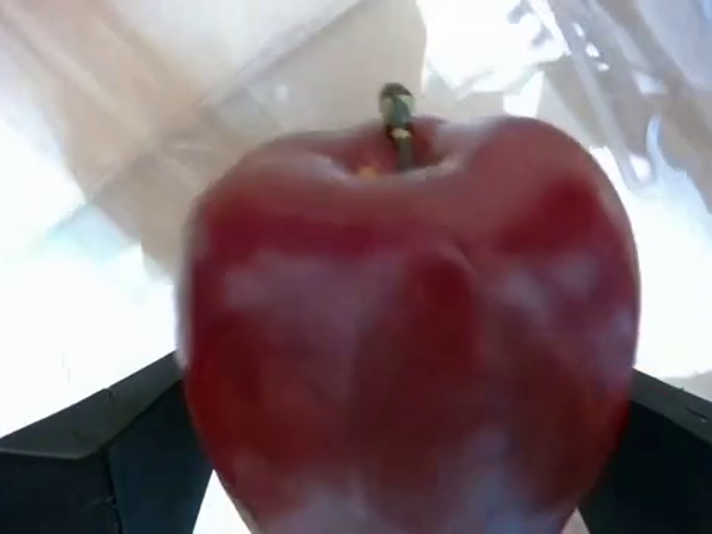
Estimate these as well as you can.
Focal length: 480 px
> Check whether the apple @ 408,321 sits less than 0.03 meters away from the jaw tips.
No.
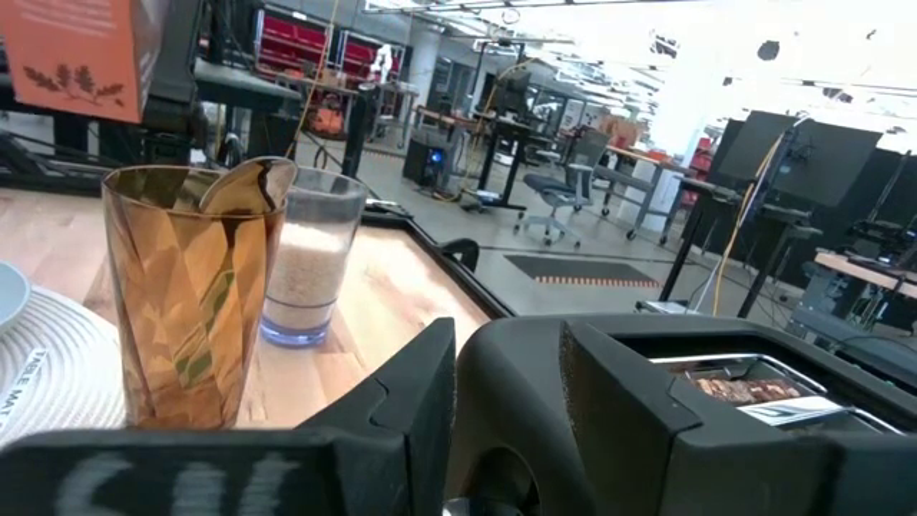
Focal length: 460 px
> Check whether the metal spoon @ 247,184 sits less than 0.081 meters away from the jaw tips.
No.
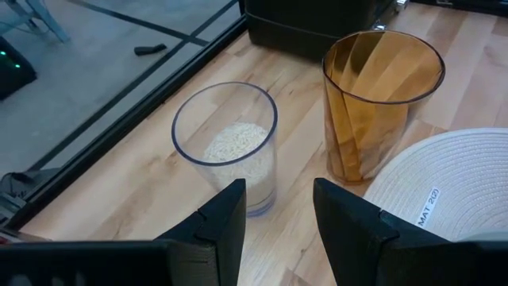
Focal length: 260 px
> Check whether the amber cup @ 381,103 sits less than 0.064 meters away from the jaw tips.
No.
